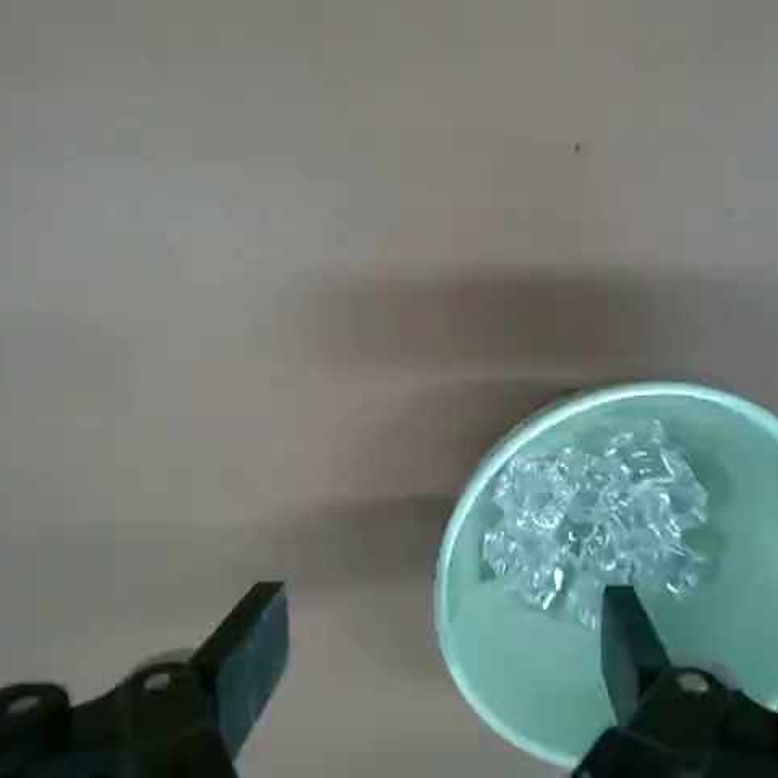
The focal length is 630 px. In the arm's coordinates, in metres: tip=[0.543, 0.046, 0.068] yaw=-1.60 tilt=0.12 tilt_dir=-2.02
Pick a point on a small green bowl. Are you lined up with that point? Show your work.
Small green bowl: at (770, 551)
Going straight down, the gripper lands at: (446, 584)
Gap right in the picture ≈ 0.106 m
Gap up in the picture ≈ -0.009 m, ignoring height (the point only appears above the landing spot because of the viewpoint)
Picture right, in the arm's axes = (cos(yaw), sin(yaw)) = (cos(-1.60), sin(-1.60)) = (-0.029, -1.000)
Picture up, in the arm's axes = (-sin(yaw), cos(yaw)) = (1.000, -0.029)
Move = gap right * picture right + gap up * picture up = 0.106 * (-0.029, -1.000) + (-0.009) * (1.000, -0.029) = (-0.012, -0.106) m
Target = tip + move = (0.543, 0.046) + (-0.012, -0.106) = (0.531, -0.060) m
Distance to move = sqrt((-0.012)^2 + (-0.106)^2) = 0.107 m
Lined up (within 0.02 m)? 0.107 >= 0.02, so no
